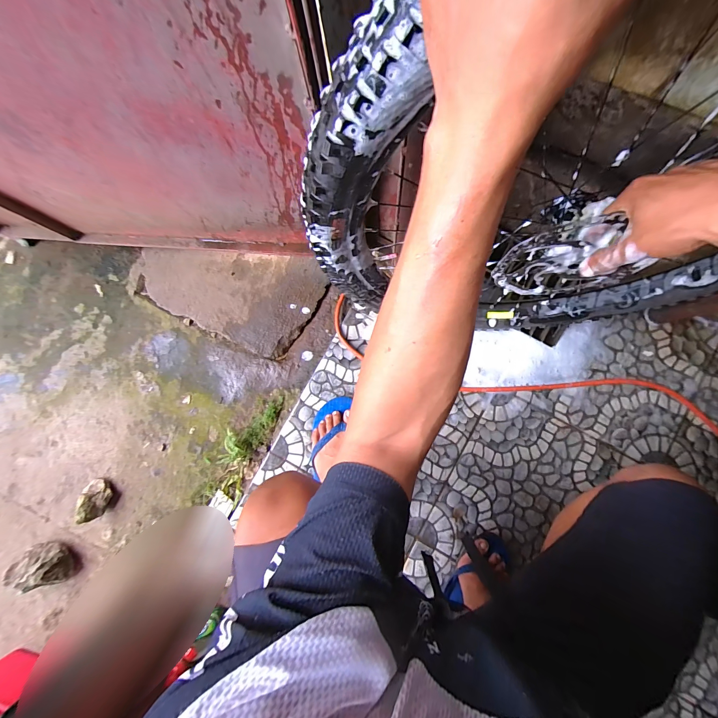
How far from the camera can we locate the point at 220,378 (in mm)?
790

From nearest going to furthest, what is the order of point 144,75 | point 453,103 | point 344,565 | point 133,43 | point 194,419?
point 453,103 → point 344,565 → point 133,43 → point 144,75 → point 194,419

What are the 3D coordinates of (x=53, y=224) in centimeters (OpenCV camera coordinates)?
(-68.4, -30.0, 69.8)

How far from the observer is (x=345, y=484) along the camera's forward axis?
239 mm

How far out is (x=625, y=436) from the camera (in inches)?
28.05

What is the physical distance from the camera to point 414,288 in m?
0.21

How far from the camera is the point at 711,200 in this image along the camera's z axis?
0.779 ft

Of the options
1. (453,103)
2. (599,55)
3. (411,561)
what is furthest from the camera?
(411,561)

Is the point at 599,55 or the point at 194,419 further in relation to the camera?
the point at 194,419

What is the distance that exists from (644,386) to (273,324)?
88.8 cm

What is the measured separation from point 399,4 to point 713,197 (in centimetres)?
26.5

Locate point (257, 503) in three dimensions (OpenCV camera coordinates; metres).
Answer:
(-0.097, 0.138, 0.298)

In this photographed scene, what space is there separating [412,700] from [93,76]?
2.091 ft

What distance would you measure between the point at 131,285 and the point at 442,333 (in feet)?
2.91

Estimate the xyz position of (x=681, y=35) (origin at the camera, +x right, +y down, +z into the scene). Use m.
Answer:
(0.403, -0.404, 0.390)

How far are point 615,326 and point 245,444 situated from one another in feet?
3.04

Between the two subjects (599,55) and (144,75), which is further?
(599,55)

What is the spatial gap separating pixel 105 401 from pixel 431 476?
82.3 cm

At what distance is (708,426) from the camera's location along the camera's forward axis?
704 millimetres

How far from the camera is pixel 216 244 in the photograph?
771 mm

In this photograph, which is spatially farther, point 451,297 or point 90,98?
point 90,98

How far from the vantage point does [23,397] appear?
76.9 cm

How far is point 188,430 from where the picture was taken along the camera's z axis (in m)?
0.78
